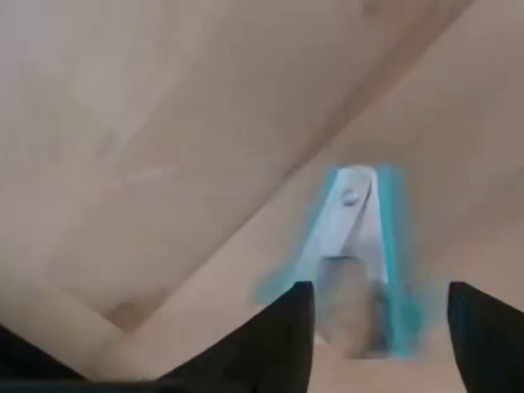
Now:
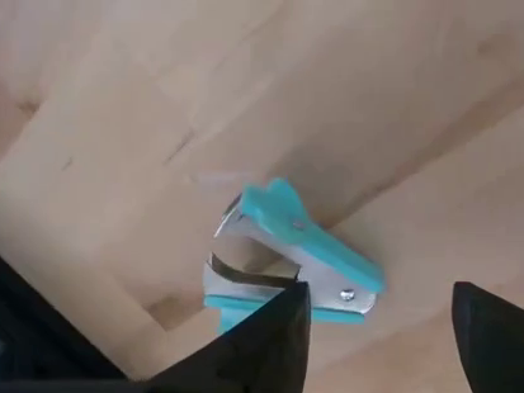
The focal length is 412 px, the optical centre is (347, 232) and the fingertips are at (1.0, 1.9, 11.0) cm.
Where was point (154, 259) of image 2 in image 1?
[101, 266]
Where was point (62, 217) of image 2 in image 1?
out of view
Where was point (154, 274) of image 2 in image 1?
[104, 281]
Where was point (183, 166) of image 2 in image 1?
[111, 171]
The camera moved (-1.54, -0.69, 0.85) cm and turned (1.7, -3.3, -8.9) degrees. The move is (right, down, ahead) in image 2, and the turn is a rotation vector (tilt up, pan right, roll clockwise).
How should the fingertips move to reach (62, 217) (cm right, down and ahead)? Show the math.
Same point in image 1: out of view, so can't triangulate
Depth ≈ 16.6 cm
Right of the camera = (x - centre x) * depth / focal length = (62 - 347) * 16.6 / 412 = -11.5 cm
Down from the camera = (y - centre y) * depth / focal length = (217 - 232) * 16.6 / 412 = -0.6 cm
From the fingertips = (right, down, depth) - fingertips = (-11.5, -0.6, 16.6) - (1.0, 1.9, 11.0) = (-12.5, -2.5, 5.6) cm
Between the fingers? no
